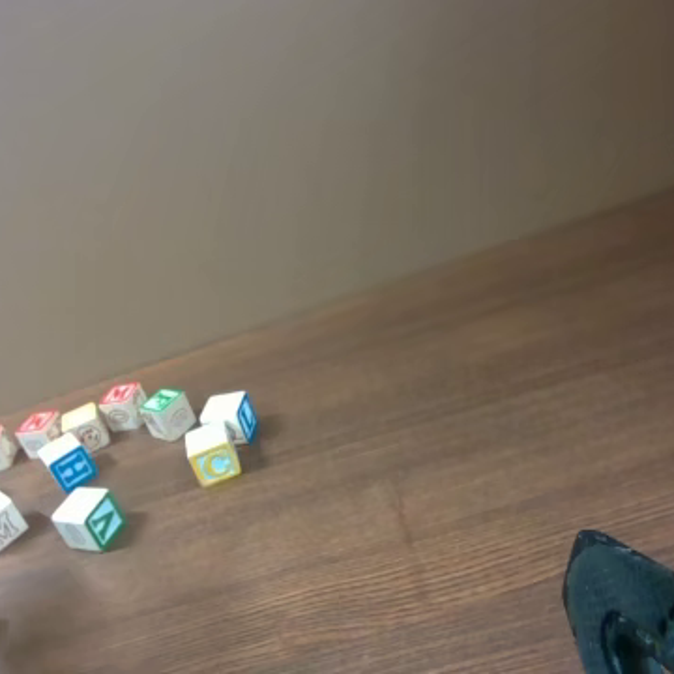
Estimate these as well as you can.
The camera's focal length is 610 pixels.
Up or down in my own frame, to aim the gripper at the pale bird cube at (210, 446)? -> Down
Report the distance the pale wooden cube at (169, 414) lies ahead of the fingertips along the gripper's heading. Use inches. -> 13.7 inches
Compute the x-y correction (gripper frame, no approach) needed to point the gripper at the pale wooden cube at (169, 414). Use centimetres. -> Left by 8.6 centimetres, down by 19.1 centimetres
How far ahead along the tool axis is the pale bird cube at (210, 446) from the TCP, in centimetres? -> 27.8 centimetres
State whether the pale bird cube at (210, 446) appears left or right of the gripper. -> Left
